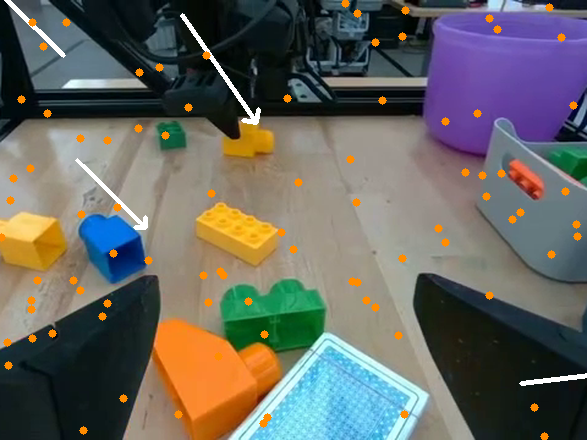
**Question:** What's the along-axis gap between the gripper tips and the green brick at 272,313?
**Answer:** ~0.108 m

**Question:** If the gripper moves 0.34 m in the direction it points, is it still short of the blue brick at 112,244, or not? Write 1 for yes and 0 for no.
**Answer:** 0

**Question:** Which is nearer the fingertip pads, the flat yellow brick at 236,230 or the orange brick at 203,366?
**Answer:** The orange brick

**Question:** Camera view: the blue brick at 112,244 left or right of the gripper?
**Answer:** Left

